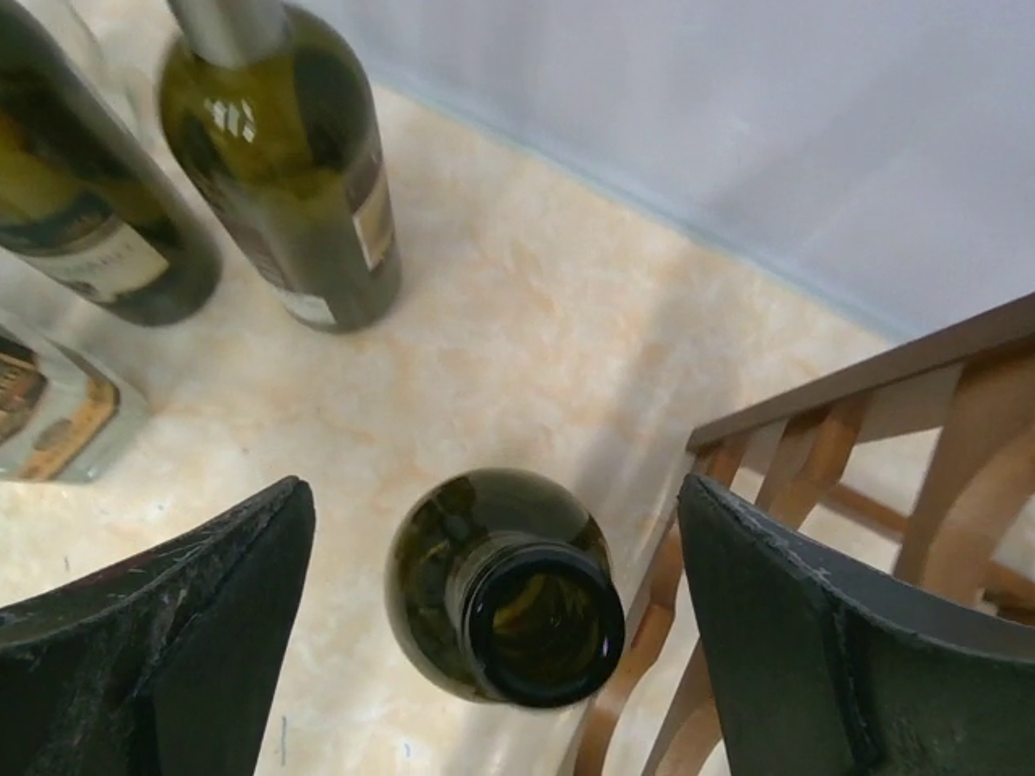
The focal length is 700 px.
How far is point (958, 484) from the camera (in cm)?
17.8
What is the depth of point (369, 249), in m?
0.319
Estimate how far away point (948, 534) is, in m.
0.176
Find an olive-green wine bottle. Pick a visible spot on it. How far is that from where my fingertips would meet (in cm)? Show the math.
Where the fingertips would meet: at (496, 489), depth ≈ 14.9 cm
Olive-green wine bottle: at (269, 112), depth ≈ 21.8 cm
Forward = object depth - fingertip depth = 21.8 - 14.9 = 6.9 cm
Right of the fingertips ≈ -7.3 cm
Down from the fingertips ≈ -10.8 cm
Straight-line distance = √(forward² + right² + down²) = √(6.9² + (-7.3)² + (-10.8)²) = 14.7 cm
